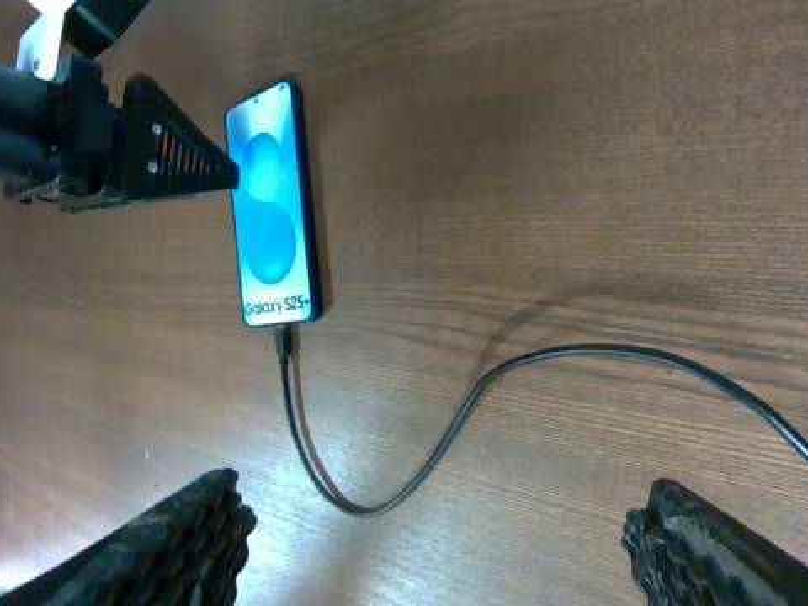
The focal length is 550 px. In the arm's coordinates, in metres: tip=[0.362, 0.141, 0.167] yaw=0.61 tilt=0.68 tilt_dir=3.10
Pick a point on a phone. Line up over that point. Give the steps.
Phone: at (266, 123)
Where the gripper would land: (663, 369)
Offset right in the image ~ -0.255 m
Offset up in the image ~ 0.144 m
Image right, in the arm's axes = (cos(yaw), sin(yaw)) = (cos(0.61), sin(0.61)) = (0.820, 0.573)
Image up, in the arm's axes = (-sin(yaw), cos(yaw)) = (-0.573, 0.820)
Move = offset right * image right + offset up * image up = -0.255 * (0.820, 0.573) + 0.144 * (-0.573, 0.820) = (-0.292, -0.028) m
Target = tip + move = (0.362, 0.141) + (-0.292, -0.028) = (0.070, 0.113) m
Distance to move = sqrt((-0.292)**2 + (-0.028)**2) = 0.293 m
Lined up before moving (within 0.02 m)? 0.293 >= 0.02, so no
